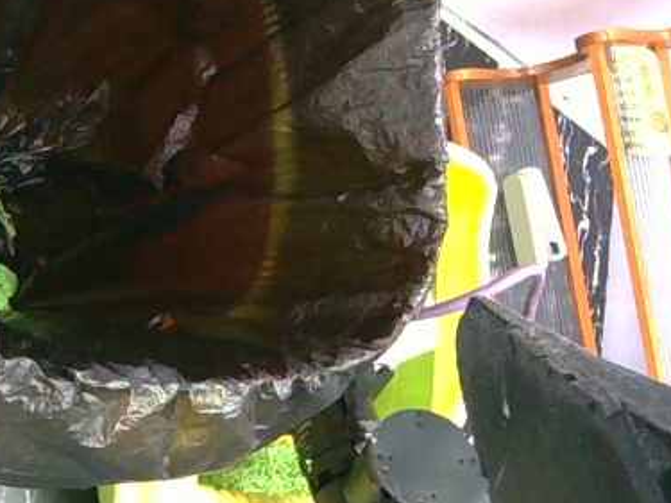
From where the picture was taken, the spot at pixel x=330, y=344 is about 29.6 centimeters away.
From where the picture was taken, the spot at pixel x=628, y=351 is about 95.1 centimeters away.
From where the picture was taken, the spot at pixel x=99, y=468 is about 22.3 centimeters away.
